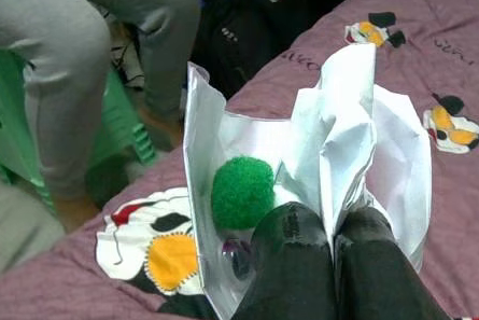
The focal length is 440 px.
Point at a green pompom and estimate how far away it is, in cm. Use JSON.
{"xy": [242, 191], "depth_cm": 10.5}
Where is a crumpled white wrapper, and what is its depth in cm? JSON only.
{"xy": [361, 134], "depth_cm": 8.6}
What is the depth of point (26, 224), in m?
1.13
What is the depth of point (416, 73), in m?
0.76
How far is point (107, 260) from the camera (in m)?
0.48
